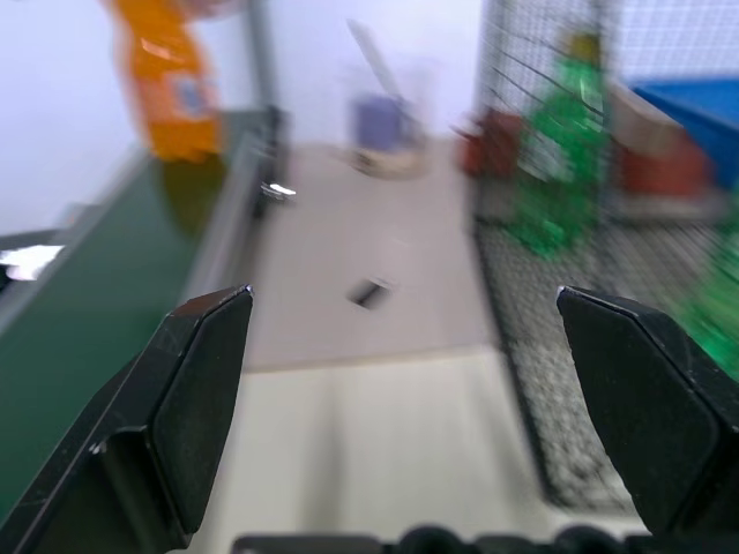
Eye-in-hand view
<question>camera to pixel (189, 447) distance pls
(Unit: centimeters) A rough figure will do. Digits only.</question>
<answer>7</answer>
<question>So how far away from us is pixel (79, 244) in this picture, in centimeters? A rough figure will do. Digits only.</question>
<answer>27</answer>
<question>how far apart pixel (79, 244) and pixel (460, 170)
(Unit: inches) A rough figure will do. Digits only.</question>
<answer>15</answer>
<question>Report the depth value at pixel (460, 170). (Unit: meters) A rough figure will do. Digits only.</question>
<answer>0.52</answer>
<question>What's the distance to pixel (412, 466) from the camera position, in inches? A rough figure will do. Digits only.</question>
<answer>8</answer>
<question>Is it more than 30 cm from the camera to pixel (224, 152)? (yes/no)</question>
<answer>yes</answer>
